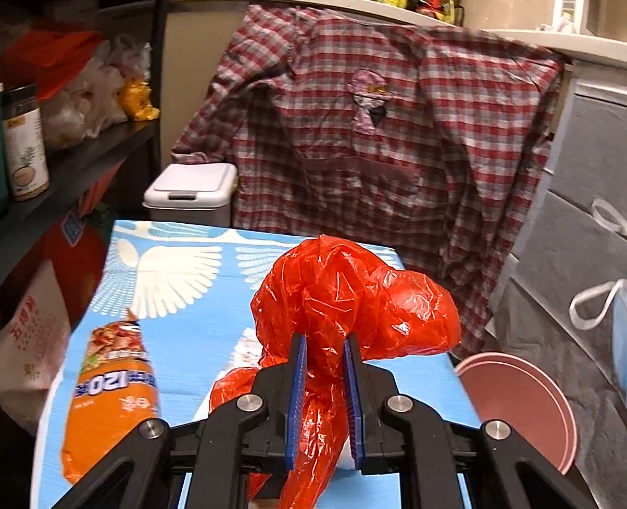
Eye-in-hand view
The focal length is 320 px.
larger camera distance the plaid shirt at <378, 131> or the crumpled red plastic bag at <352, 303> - The plaid shirt
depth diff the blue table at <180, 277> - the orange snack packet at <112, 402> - 0.20 m
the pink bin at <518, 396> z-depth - 0.44 m
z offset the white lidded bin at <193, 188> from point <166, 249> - 0.18 m
